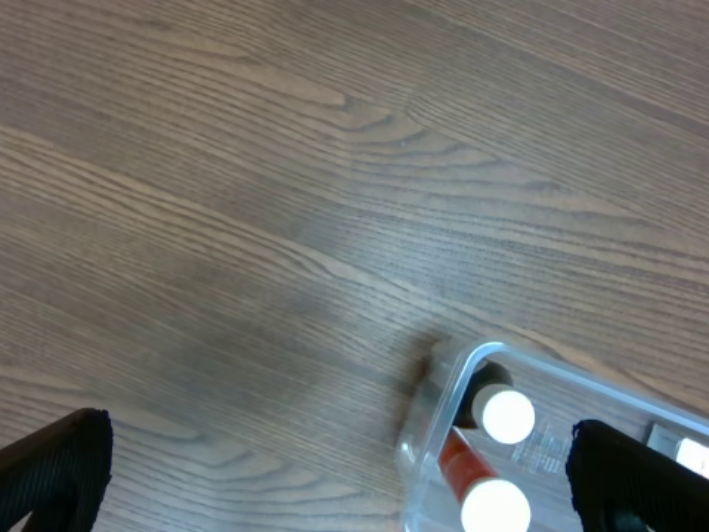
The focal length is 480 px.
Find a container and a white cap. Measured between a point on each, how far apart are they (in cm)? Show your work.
Container: at (529, 463), depth ≈ 38.0 cm
White cap: at (495, 507), depth ≈ 23.7 cm
Difference in the image plane ≈ 8.2 cm
Depth difference = 38.0 − 23.7 = 14.3 cm
Distance = √(difference in the image plane² + depth difference²) = √(8.2² + 14.3²) = 16.5 cm
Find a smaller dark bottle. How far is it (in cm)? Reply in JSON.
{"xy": [495, 408], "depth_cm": 26.3}
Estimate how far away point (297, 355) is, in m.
0.369
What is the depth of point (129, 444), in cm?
36.0
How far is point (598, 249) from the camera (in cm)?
38.7
